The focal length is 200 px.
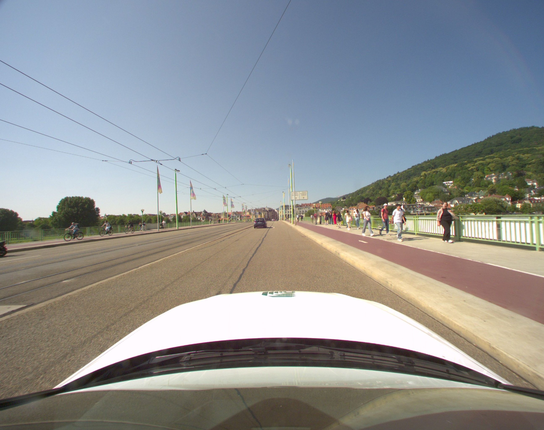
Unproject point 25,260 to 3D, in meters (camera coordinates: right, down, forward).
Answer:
(-11.00, 2.03, 8.94)

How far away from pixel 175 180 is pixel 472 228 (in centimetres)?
3927

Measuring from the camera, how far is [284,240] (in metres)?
12.8

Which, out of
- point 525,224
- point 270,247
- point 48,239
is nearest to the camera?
point 525,224

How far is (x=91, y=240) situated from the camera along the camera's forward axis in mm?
18992

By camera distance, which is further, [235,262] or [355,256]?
[235,262]

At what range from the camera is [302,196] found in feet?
119

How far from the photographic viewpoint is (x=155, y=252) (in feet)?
30.3

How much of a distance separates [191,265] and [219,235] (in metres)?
10.9

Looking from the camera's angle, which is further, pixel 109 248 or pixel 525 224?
pixel 109 248

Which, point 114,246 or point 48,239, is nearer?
point 114,246

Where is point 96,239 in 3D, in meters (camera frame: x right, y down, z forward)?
(-17.21, 2.44, 19.55)

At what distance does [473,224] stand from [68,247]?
23.2 meters

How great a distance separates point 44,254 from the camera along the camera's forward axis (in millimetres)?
10679

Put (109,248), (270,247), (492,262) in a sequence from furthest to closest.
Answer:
(109,248), (270,247), (492,262)

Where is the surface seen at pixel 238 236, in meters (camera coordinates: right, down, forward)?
(-2.93, 1.75, 16.10)

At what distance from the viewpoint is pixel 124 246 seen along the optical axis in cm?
1194

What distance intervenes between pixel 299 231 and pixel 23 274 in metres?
16.3

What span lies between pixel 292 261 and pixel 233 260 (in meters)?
2.03

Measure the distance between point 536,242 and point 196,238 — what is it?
16238 millimetres

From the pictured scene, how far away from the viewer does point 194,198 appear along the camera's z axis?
43.2 m

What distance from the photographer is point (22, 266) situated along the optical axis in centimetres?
718

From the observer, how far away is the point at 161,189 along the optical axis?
31.3 meters
